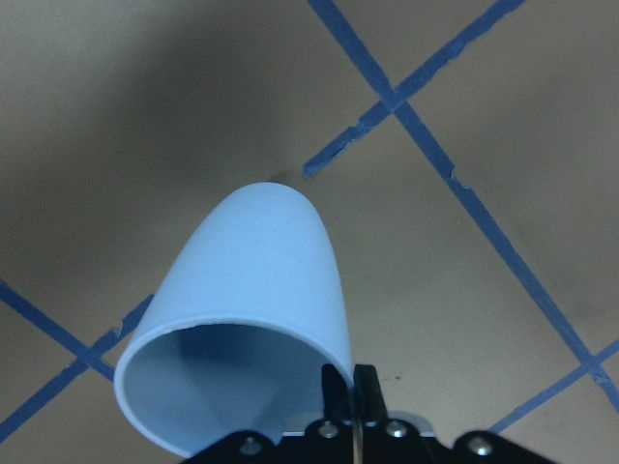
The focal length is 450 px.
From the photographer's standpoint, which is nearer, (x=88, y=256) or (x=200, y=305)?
(x=200, y=305)

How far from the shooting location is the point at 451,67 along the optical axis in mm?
240

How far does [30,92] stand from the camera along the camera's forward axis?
0.22 m

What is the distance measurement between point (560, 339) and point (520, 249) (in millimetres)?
81

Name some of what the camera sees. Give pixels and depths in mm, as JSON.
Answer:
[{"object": "cup", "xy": [256, 291], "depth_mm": 136}]

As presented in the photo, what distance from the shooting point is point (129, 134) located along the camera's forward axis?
0.23m

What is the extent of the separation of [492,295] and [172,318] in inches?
8.96

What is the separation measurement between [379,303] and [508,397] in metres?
0.13

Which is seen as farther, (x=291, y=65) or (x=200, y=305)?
(x=291, y=65)

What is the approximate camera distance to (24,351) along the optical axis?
0.27 metres

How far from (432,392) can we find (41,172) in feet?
0.92

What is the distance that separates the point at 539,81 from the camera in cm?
24.8

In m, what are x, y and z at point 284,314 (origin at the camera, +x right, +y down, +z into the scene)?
(-0.008, 0.024, 0.132)

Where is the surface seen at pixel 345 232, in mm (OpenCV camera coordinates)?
(20, -1, 266)

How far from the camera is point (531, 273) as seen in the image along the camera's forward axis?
0.29 meters

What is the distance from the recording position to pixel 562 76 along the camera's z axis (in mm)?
248

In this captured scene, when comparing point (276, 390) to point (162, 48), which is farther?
point (162, 48)

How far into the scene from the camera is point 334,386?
0.14 meters
